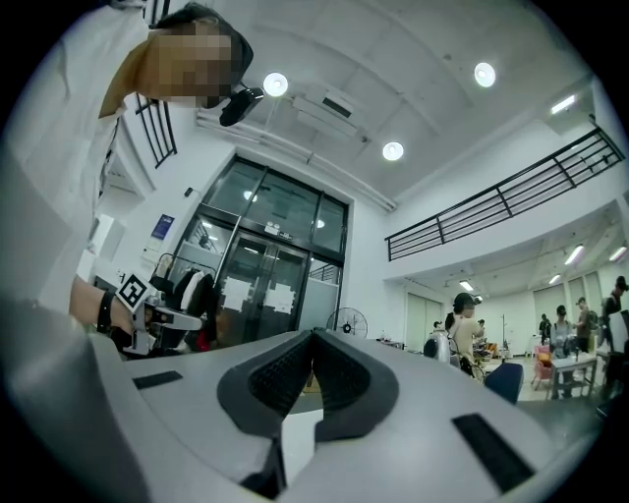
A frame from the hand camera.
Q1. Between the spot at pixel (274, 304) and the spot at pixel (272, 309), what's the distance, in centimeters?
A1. My estimate is 12.3cm.

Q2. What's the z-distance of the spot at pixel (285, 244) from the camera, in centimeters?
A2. It's roughly 329.6cm from the lens.

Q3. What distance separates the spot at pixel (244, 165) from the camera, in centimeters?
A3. 359.0cm or so.

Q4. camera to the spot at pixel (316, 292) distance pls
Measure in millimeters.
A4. It's roughly 3346mm from the lens.

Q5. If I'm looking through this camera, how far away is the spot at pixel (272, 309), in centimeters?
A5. Somewhere near 278.5cm.

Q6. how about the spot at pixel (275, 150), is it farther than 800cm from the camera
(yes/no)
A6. No

